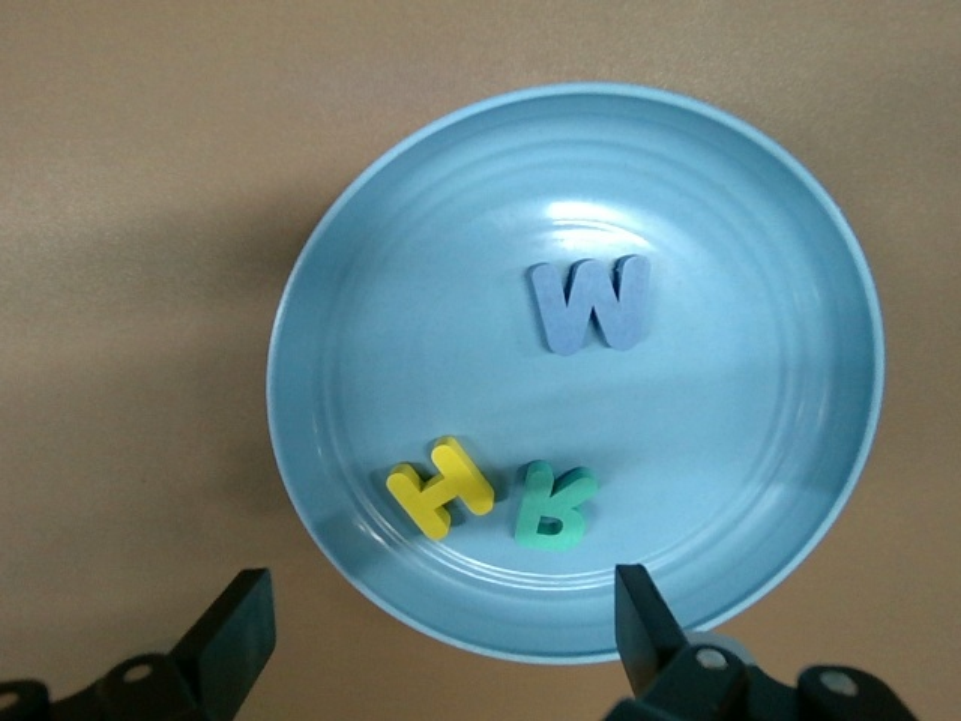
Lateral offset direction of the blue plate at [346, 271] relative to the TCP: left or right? Pretty sure it's left.
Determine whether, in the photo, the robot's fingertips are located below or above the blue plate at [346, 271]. The robot's fingertips appear below the blue plate at [346, 271] in the photo.
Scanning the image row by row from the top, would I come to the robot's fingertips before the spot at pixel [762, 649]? Yes.
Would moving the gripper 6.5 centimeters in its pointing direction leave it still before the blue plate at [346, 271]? No
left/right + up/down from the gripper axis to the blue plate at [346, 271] The gripper should go 3.3 centimeters to the left and 8.6 centimeters up.
